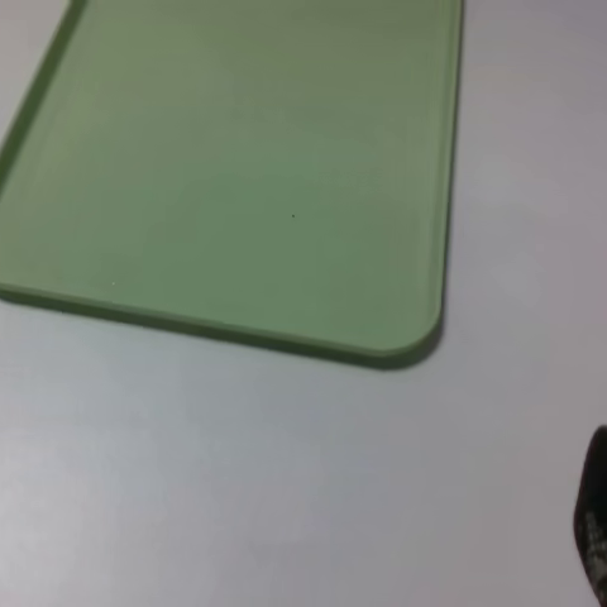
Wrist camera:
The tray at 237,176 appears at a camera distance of 17.4 in.
